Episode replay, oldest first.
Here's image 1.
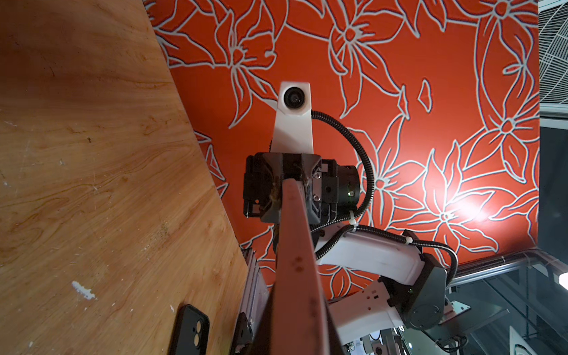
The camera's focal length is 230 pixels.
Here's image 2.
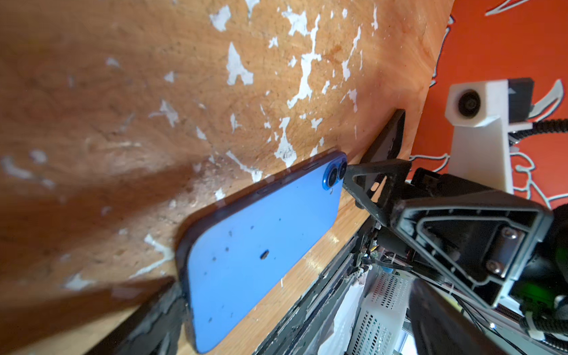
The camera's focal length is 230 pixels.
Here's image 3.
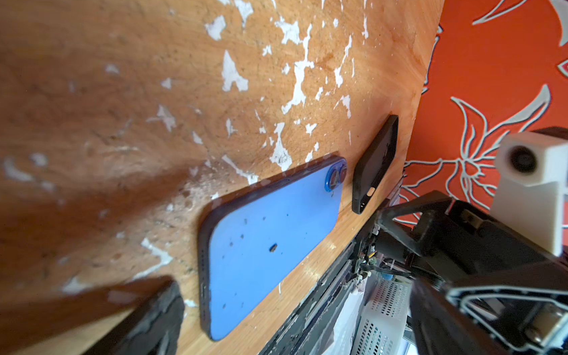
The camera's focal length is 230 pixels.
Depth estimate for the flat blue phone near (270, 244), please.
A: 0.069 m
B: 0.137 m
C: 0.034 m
B
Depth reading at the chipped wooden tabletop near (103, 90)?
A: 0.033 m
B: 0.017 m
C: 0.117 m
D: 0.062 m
D
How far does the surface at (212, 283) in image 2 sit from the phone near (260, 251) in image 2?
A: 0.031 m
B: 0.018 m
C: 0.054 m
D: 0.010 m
A
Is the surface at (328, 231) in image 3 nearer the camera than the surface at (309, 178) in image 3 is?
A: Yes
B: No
B
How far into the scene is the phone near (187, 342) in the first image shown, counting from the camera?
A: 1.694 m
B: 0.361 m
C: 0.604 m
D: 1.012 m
B
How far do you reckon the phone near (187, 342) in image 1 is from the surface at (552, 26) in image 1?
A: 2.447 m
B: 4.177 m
A
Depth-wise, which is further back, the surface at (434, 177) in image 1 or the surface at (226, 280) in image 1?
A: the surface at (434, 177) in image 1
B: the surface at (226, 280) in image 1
A
